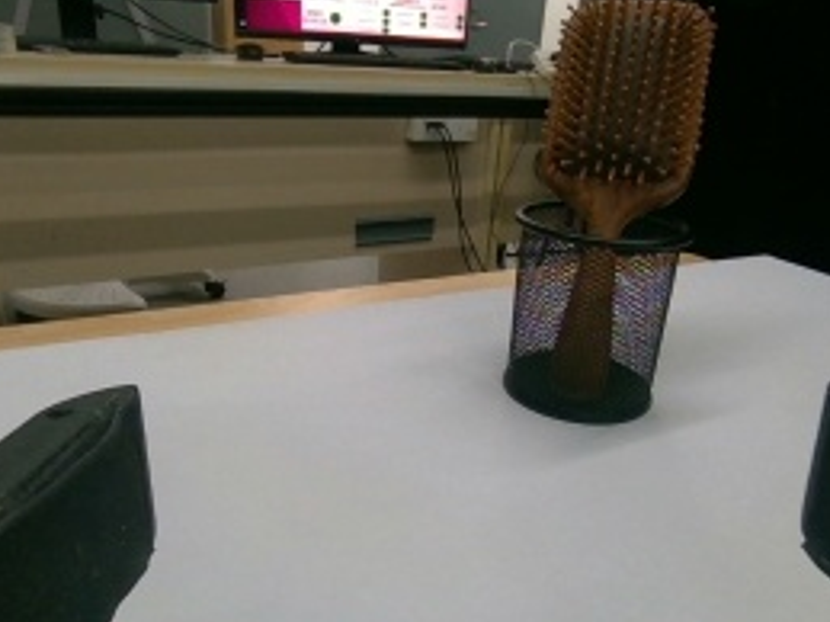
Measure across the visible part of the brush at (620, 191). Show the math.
True span: about 6.8 cm
Edges: (543, 179), (670, 199)
Span in pixels = sqrt((670 - 543)^2 + (199 - 179)^2) = 129 px
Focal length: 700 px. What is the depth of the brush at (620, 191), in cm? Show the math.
Depth = focal length * true span / span in pixels = 700 * 6.8 / 129 = 36.9 cm
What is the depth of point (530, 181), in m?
1.761
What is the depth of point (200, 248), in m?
1.489
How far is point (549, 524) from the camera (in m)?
0.284
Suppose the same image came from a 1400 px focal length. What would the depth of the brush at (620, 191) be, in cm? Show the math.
Depth = focal length * true span / span in pixels = 1400 * 6.8 / 129 = 73.8 cm
